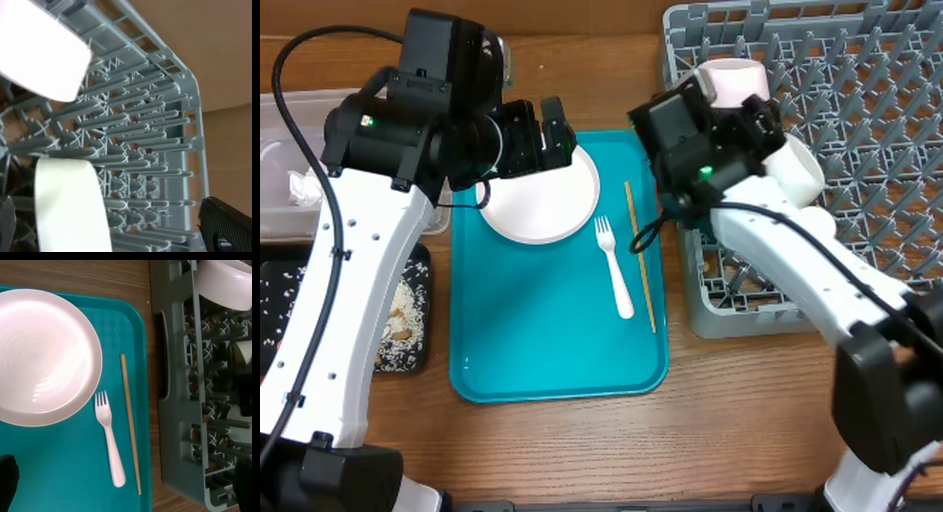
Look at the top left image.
Operator: Can you confirm the jaws are lined up with the white bowl at pixel (22,49) to within 1 inch? Answer in JSON.
Robot: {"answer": false}
Operator: The white bowl at pixel (22,49): how far in front of the fingers, along the direction the hand points? I need it in inches. Roughly is fine. Answer in JSON.
Robot: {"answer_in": 4}
